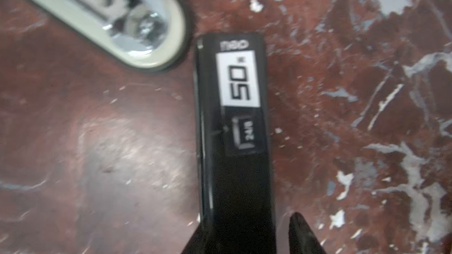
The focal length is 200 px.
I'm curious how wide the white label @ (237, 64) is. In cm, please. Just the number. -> 1.6
